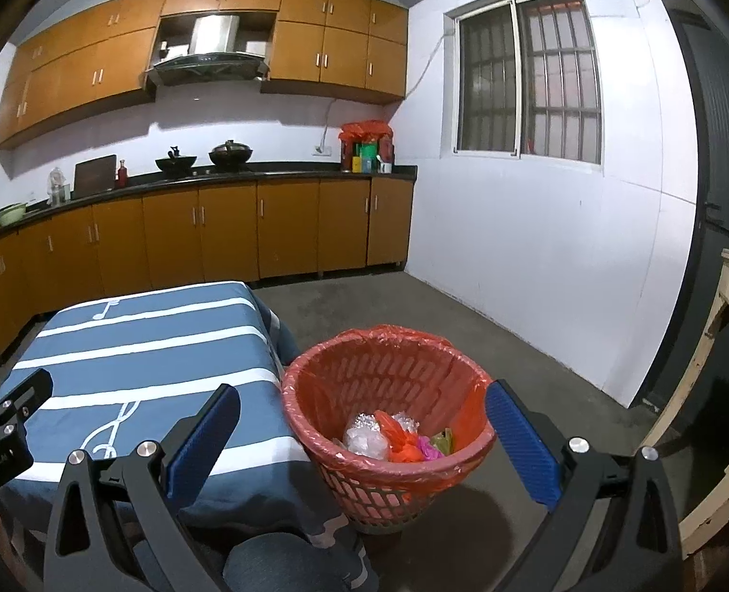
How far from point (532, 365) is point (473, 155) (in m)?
1.273

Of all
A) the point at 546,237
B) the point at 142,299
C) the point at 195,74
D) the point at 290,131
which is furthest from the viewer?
the point at 290,131

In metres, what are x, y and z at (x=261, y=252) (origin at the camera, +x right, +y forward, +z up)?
(-0.681, 1.852, 0.289)

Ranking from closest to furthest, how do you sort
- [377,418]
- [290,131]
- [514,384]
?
[377,418] → [514,384] → [290,131]

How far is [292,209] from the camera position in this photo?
1843mm

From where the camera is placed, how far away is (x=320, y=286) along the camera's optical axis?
2.053 m

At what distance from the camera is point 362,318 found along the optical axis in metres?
1.647

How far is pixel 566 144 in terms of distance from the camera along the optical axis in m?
1.196

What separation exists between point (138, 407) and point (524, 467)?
39.9 cm

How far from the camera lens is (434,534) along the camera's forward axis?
547 millimetres

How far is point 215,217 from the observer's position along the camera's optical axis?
1.624 meters

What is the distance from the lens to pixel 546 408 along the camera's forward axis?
967 mm

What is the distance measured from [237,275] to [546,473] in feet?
6.537

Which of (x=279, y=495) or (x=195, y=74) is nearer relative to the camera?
(x=279, y=495)

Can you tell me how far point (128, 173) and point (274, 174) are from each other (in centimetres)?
127.3

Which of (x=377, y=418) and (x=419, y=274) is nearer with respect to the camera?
(x=377, y=418)

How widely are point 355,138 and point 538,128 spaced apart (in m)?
1.430

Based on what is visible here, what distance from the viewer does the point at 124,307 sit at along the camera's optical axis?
509 mm

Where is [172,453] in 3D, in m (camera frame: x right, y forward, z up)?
(-0.058, 0.065, -0.047)

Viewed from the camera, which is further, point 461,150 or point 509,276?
point 461,150

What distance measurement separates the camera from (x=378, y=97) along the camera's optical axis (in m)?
2.094

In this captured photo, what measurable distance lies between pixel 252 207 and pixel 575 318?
1.935 metres

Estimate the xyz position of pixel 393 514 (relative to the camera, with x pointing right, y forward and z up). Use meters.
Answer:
(0.039, 0.315, -0.292)
